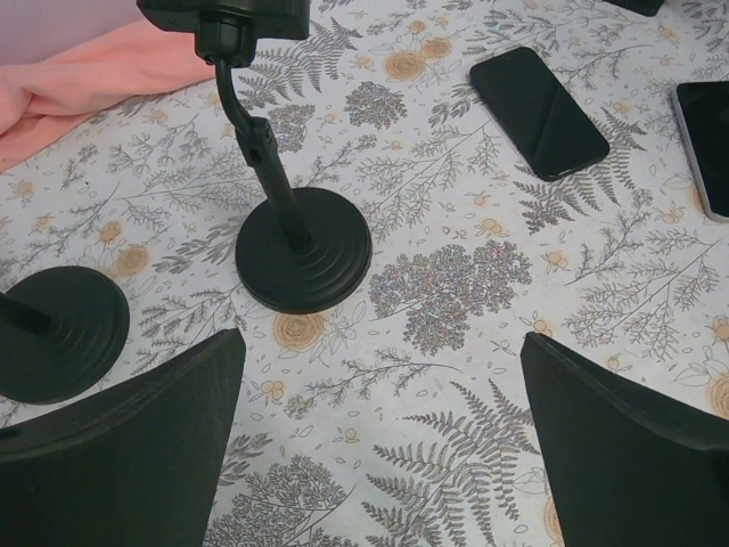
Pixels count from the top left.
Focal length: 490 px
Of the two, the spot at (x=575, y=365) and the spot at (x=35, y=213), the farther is the spot at (x=35, y=213).
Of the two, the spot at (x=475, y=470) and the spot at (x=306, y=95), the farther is the spot at (x=306, y=95).
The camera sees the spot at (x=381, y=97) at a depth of 48.0 cm.
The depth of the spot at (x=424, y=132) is 45.7 cm.
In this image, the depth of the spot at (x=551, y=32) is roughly 49.7 cm.
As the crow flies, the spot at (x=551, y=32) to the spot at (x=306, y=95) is 26.2 cm.
